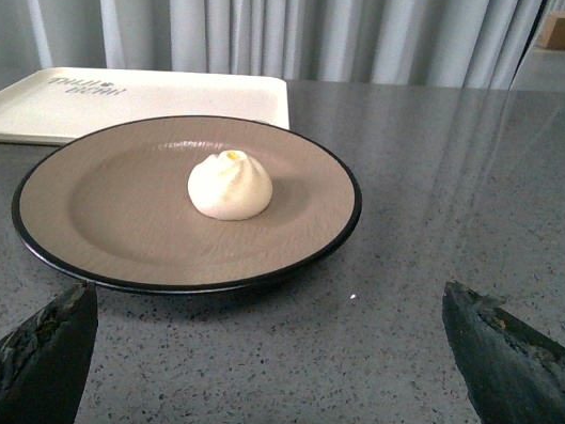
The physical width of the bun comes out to 5.4cm.
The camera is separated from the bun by 27.4cm.
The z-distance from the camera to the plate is 28.0cm.
